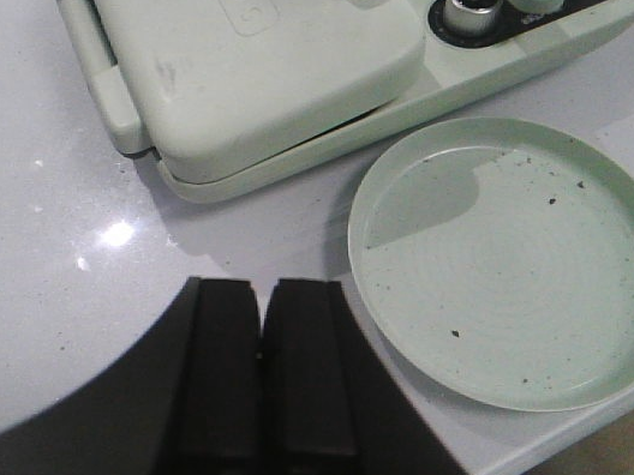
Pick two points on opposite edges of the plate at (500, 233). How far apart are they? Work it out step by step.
Actual size ≈ 18.3 cm
Edges: (498, 118), (498, 406)
Size in pixels = 406 - 118 = 288 px
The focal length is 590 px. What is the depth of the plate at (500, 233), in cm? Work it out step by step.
Depth = focal length × actual size / size in pixels = 590 × 18.3 / 288 = 37.5 cm
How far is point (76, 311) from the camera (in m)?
0.367
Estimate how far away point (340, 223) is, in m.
0.386
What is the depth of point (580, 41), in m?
0.380
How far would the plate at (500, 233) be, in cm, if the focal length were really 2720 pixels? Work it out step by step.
Depth = focal length × actual size / size in pixels = 2720 × 18.3 / 288 = 172.8 cm
